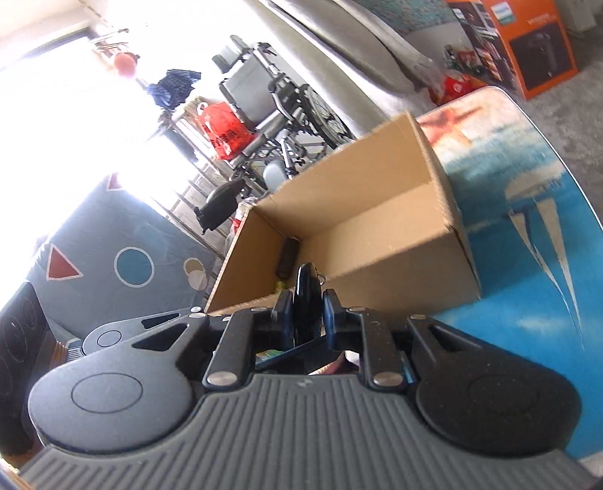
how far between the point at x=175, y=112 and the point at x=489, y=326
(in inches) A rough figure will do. roughly 87 in
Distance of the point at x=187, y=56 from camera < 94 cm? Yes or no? no
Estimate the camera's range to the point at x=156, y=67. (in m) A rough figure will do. That's 1.85 m.
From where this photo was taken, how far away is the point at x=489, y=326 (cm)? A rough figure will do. I'd estimate 21 cm.
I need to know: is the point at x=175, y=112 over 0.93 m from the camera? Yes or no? yes
